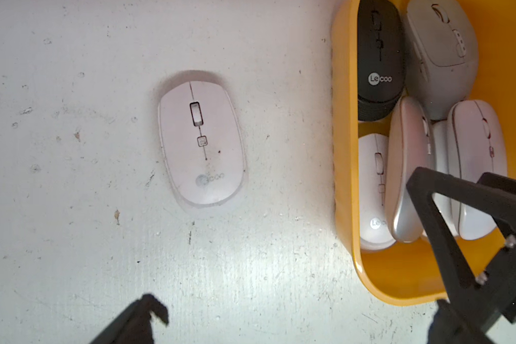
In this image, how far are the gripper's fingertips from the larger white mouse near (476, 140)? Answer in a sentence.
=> From the end effector fingertips to the larger white mouse near (476, 140) it is 24.8 cm.
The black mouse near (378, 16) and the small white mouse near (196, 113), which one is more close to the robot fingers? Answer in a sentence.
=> Of the black mouse near (378, 16) and the small white mouse near (196, 113), the one the claw is nearest to is the small white mouse.
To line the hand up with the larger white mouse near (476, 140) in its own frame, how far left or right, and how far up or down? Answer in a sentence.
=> To center the larger white mouse near (476, 140) on the tool axis, the gripper moves 15.6 cm right and 4.7 cm down.
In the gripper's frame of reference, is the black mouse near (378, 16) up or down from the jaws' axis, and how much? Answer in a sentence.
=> In the tool frame, the vertical correction needed to align with the black mouse near (378, 16) is 4.0 cm up.
